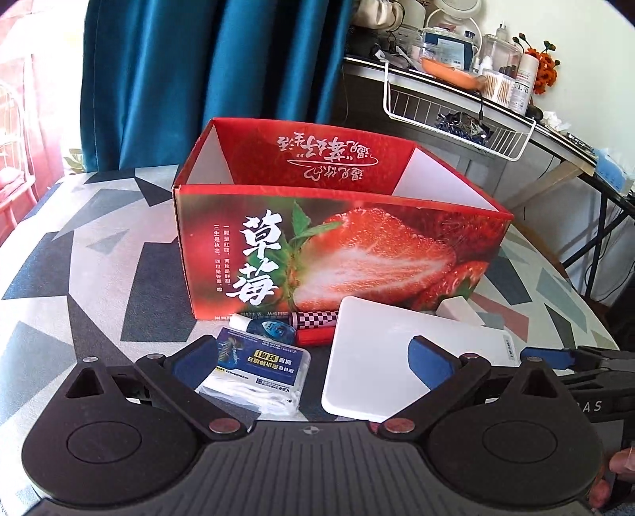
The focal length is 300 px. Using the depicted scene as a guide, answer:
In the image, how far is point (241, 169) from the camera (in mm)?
383

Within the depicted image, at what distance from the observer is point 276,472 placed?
4.6 centimetres

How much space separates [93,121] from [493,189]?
4.407 feet

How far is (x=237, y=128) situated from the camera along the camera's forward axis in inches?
13.63

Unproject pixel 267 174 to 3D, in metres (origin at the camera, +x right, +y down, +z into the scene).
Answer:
(-0.061, -0.129, 0.395)

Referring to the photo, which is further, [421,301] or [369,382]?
[421,301]

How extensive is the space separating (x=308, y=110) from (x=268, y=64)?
13.3cm

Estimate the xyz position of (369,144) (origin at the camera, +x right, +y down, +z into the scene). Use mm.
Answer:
(82, -176, 393)

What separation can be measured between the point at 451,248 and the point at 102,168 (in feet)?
2.03

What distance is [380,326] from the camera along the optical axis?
0.23 meters

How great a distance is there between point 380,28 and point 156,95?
1.584 ft

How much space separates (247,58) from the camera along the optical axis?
395 millimetres

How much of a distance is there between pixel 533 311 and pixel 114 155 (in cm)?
77.4

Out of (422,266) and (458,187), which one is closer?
(422,266)

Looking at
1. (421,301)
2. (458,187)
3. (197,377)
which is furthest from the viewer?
(458,187)

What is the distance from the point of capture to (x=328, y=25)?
422 mm

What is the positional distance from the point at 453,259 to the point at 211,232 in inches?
8.37

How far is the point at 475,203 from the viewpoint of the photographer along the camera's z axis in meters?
0.29

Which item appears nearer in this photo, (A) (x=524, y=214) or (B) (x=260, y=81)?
(B) (x=260, y=81)

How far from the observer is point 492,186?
104.7 centimetres

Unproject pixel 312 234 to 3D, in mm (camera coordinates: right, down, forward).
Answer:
(0, -24, 212)

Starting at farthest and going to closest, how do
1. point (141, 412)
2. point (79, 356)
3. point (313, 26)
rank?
1. point (313, 26)
2. point (79, 356)
3. point (141, 412)

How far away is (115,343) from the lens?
210 millimetres
